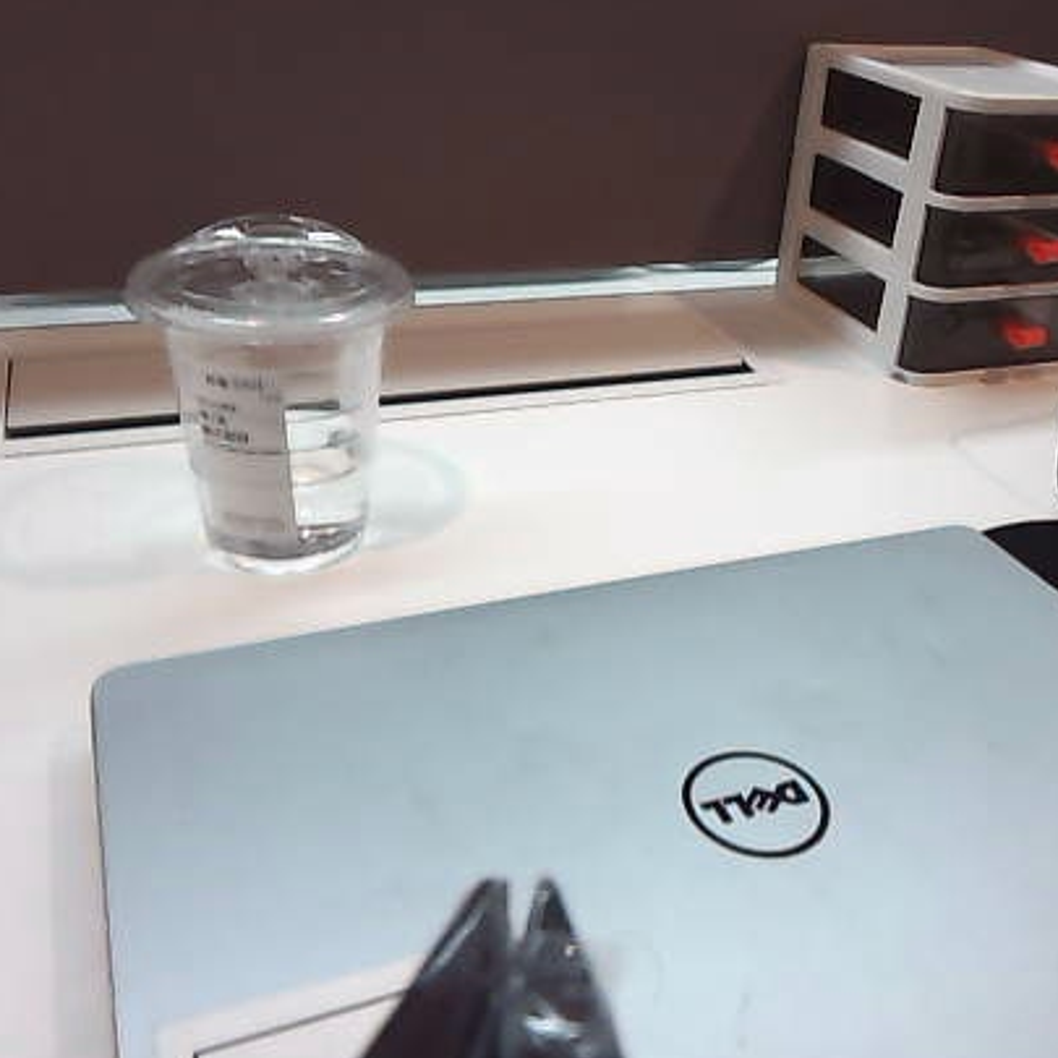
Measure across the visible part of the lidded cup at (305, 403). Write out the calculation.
Actual size ≈ 13.0 cm
Edges: (242, 217), (354, 545)
Apparent size = √((354 − 242)² + (545 − 217)²) = 347 px
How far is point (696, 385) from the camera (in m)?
0.638
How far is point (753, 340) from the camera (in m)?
0.702
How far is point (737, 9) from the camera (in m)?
0.688
